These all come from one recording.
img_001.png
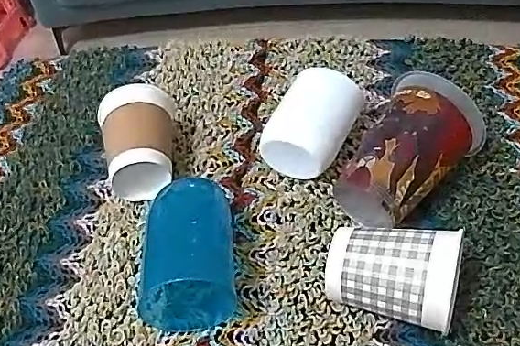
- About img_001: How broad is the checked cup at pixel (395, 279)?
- 5.6 centimetres.
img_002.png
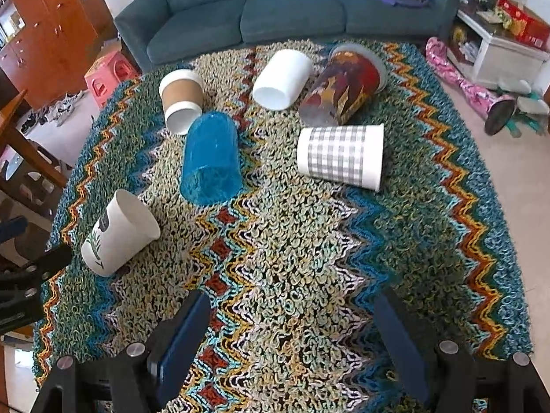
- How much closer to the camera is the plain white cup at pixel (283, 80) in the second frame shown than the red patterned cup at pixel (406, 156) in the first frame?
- 7.9 centimetres.
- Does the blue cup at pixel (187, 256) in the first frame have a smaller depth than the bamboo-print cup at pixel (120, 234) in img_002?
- No.
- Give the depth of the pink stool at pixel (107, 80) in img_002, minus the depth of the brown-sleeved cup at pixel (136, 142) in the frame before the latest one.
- 89.0 centimetres.
